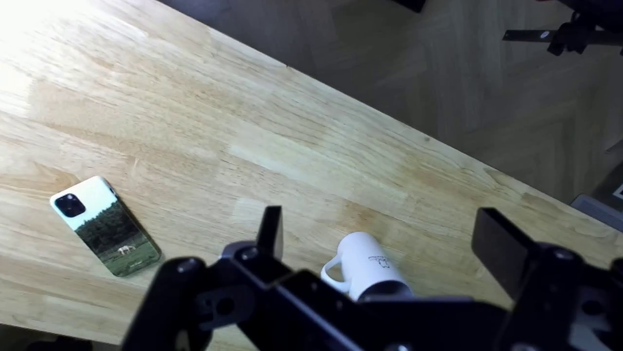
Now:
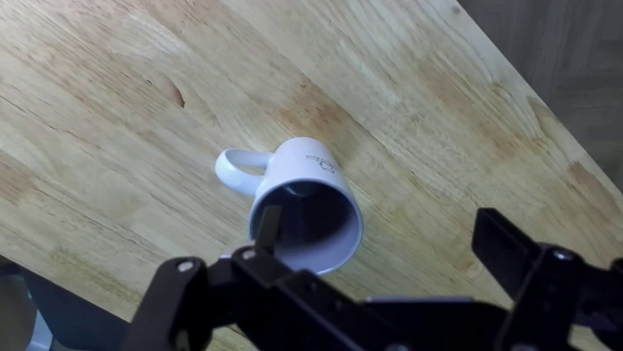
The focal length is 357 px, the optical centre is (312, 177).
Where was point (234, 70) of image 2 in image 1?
[304, 210]
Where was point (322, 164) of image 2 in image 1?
[380, 262]
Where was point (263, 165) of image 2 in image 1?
[338, 263]
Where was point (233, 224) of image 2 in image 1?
hidden
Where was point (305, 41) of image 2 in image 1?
[343, 182]
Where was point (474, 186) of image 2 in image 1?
[465, 225]
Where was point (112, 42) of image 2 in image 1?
[230, 218]
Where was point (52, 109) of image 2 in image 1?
hidden
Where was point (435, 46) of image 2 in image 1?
[420, 160]
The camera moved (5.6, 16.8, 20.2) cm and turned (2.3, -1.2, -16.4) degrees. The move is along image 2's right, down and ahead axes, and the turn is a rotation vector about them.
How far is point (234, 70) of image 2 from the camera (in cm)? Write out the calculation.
Same point in image 1: (304, 210)
Lens distortion: small
Corrected for the turn = (304, 210) rotated by (-2.3, 1.2, 16.4) degrees = (300, 222)
Disparity in y = 222 - 70 = 152 px
Pixels from centre = 222 - 177 = 45 px
Depth = (focal length · move down - pixels from centre · move ahead) / disparity = (357 · 16.8 - 45 · 20.2) / 152 = (5997.6 - 909) / 152 = 5088.6 / 152 = 33.5 cm
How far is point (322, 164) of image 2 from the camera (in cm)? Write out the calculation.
Same point in image 1: (380, 262)
Lens distortion: small
Corrected for the turn = (380, 262) rotated by (-2.3, 1.2, 16.4) degrees = (359, 295)
Disparity in y = 295 - 164 = 131 px
Pixels from centre = 295 - 177 = 118 px
Depth = (focal length · move down - pixels from centre · move ahead) / disparity = (357 · 16.8 - 118 · 20.2) / 131 = (5997.6 - 2383.6) / 131 = 3614 / 131 = 27.6 cm
